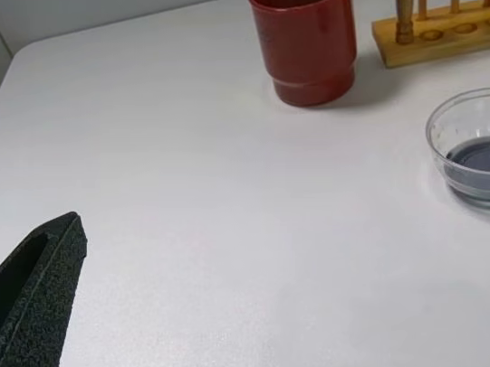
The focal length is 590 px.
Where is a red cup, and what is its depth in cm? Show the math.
Position in the image: (304, 27)
Edges: (260, 45), (353, 26)
Apparent size = √((353 − 260)² + (45 − 26)²) = 95 px
True size ≈ 7.3 cm
Distance from the camera = focal length × true size ÷ apparent size = 590 × 7.3 ÷ 95 = 45.3 cm
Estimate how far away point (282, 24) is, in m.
0.434
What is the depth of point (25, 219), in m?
0.456
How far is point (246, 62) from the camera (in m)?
0.547
